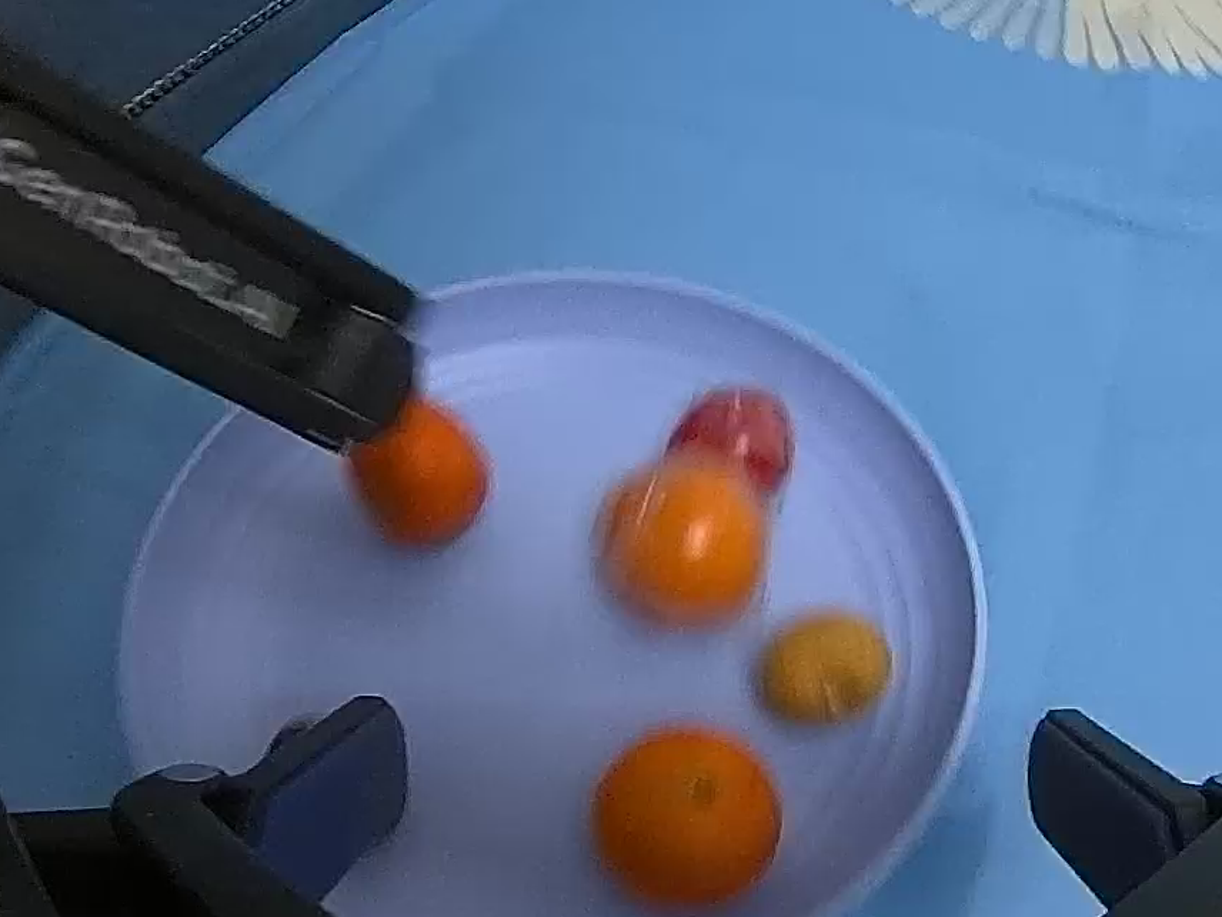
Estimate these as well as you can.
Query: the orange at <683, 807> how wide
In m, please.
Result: 0.037 m
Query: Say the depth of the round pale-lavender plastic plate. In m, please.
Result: 0.245 m
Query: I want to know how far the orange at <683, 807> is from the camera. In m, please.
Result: 0.195 m
